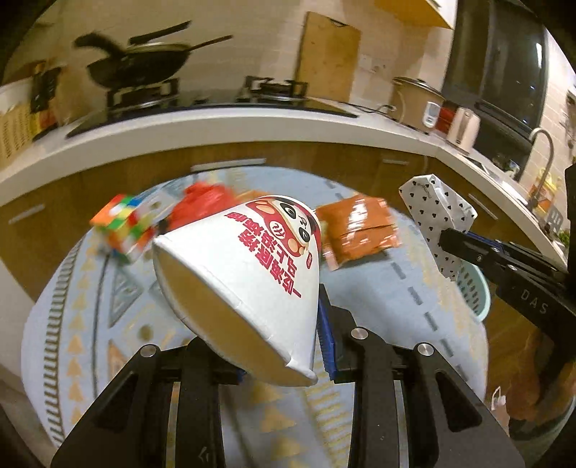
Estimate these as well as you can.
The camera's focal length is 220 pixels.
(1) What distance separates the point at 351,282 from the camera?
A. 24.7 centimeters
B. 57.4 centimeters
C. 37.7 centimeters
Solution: A
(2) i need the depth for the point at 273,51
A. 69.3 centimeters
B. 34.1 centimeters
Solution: A
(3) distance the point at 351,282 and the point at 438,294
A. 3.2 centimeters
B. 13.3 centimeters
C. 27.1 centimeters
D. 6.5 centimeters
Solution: B
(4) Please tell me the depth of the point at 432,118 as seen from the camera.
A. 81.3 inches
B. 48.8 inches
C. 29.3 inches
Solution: C
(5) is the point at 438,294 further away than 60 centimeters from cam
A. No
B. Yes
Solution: A
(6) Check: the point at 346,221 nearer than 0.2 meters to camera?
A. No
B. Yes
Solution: A
